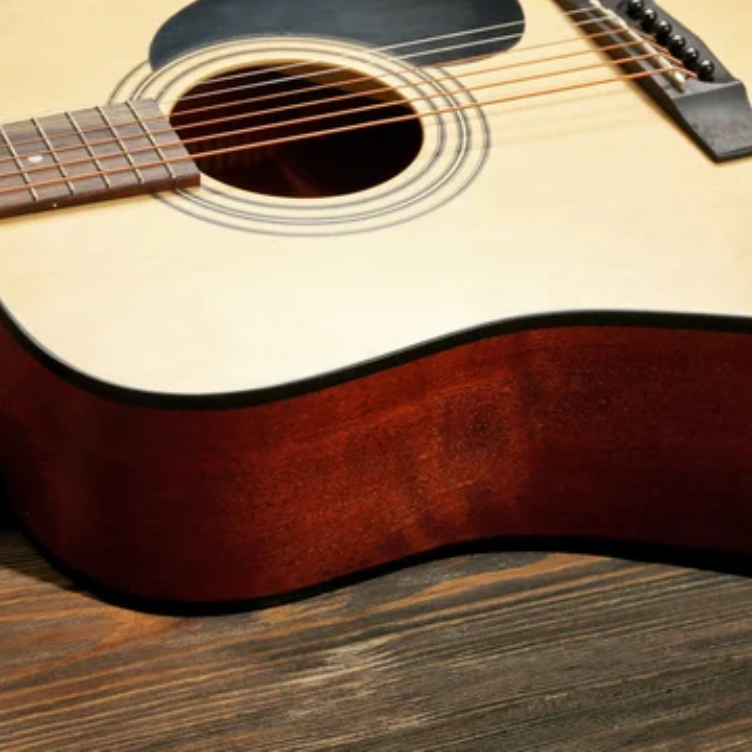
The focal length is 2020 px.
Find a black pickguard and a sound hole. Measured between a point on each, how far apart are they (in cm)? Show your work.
Black pickguard: at (360, 9), depth ~ 81.9 cm
Sound hole: at (297, 130), depth ~ 83.1 cm
Gap in the image plane ~ 5.4 cm
Depth gap = 83.1 - 81.9 = 1.2 cm
Straight-line distance = sqrt(gap in the image plane**2 + depth gap**2) = sqrt(5.4**2 + 1.2**2) = 5.5 cm
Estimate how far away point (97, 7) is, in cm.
81.5
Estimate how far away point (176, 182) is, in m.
0.727
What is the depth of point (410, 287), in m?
0.700
